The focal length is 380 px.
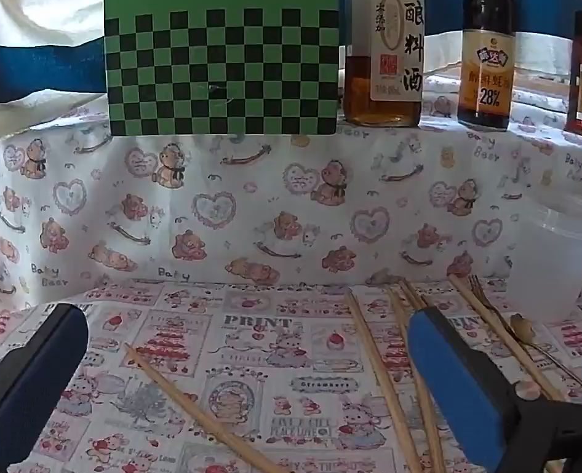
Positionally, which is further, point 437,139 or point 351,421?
point 437,139

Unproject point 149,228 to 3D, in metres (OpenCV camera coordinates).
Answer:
(-0.123, -0.006, 0.313)

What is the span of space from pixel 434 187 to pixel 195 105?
0.703 ft

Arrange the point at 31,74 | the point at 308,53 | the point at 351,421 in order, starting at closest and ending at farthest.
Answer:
the point at 351,421 < the point at 308,53 < the point at 31,74

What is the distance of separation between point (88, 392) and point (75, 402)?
12 mm

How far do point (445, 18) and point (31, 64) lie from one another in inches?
16.58

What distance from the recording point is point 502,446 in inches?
2.25

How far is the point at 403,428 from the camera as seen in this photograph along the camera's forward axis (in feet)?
0.660

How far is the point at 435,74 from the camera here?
366 mm

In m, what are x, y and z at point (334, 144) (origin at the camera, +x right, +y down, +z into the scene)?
(0.036, -0.073, 0.296)

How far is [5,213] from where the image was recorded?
0.291m

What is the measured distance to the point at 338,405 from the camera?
0.724 ft

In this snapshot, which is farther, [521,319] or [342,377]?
[521,319]

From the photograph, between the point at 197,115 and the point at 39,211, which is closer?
the point at 197,115

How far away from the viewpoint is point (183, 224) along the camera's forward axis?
1.018ft

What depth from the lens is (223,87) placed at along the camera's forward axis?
0.250 metres

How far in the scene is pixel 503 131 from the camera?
0.326m

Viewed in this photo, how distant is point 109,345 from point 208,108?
19.2 centimetres

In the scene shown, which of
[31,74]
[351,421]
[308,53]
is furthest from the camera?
[31,74]

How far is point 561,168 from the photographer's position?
31.9 centimetres

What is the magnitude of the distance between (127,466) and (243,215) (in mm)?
211

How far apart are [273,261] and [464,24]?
1.013ft

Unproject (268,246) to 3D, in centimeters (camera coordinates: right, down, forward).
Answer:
(-1.9, 0.8, 32.3)
